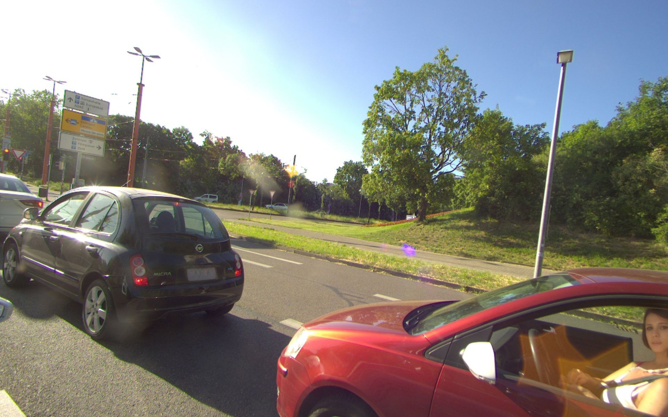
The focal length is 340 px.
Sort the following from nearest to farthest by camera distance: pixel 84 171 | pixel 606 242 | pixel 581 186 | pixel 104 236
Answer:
pixel 104 236, pixel 606 242, pixel 581 186, pixel 84 171

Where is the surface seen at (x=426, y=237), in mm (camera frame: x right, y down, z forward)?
(5508, 1182, 20878)

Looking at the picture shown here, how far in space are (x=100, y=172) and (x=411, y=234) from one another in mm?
66148

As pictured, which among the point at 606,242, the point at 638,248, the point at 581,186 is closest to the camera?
the point at 638,248

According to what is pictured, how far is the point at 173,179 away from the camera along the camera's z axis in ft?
229

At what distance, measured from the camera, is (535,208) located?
1902 centimetres

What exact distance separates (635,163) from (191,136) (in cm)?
7447

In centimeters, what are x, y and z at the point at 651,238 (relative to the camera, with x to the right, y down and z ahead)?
(1459, 92, 1583)

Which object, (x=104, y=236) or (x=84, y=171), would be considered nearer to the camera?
(x=104, y=236)

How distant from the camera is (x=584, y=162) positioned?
66.9 ft

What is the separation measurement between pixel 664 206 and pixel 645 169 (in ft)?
7.02

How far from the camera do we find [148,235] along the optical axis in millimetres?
3474

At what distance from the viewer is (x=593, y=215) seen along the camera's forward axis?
56.0 ft

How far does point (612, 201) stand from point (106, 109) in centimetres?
2843

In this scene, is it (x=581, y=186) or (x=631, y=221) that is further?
(x=581, y=186)

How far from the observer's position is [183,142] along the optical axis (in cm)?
7156

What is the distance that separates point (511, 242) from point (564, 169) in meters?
5.42

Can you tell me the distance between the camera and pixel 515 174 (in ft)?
67.3

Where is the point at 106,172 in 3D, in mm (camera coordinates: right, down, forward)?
(-44398, -8551, 66503)

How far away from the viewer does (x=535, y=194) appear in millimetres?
19794

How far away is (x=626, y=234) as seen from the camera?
16449mm

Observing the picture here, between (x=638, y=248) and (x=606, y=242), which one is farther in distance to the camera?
(x=606, y=242)

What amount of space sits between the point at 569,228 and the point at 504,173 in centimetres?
434
